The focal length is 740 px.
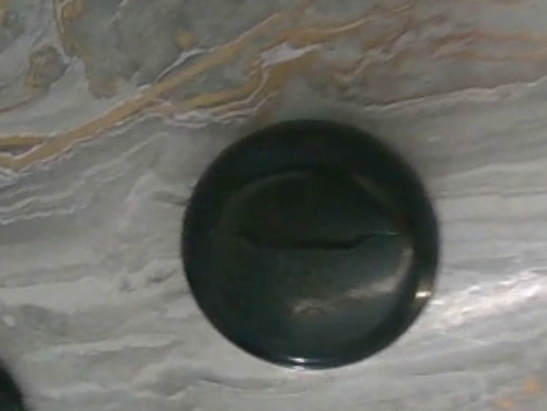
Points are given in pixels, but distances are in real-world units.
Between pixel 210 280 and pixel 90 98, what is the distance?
44mm

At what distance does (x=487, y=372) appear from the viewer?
0.536 ft

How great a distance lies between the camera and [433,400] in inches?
6.60

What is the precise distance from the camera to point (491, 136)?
14.5 centimetres

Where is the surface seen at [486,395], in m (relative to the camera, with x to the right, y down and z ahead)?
(0.049, 0.044, 0.165)

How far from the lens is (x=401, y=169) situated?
0.140m

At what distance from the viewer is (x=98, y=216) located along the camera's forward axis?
0.532 ft

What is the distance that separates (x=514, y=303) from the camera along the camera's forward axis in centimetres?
15.7

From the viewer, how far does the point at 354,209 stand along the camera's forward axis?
0.138m

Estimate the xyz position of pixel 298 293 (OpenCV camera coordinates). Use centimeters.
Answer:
(0.5, 1.7, 14.2)

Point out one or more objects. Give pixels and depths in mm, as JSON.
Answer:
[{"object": "black case", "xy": [311, 243], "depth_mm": 139}]

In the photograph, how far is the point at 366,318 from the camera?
142 millimetres

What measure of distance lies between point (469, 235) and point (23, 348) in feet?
0.338

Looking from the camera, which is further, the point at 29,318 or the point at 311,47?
the point at 29,318

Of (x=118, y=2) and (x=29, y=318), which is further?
(x=29, y=318)

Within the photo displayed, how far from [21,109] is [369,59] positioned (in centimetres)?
7.1

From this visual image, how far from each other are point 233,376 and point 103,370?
2.9 cm

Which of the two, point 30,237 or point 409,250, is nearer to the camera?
point 409,250
